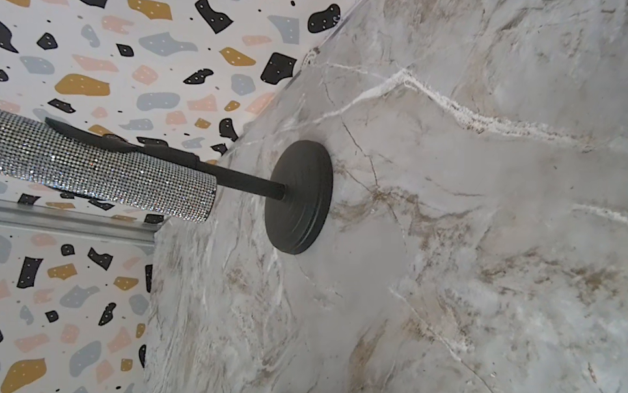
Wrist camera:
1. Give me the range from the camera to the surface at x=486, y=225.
27.3 cm
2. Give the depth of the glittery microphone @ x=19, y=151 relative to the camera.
33.6 cm
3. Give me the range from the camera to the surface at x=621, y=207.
19.9 cm
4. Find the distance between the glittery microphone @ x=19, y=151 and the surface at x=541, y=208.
33.5 cm
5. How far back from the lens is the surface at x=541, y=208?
24.0 cm
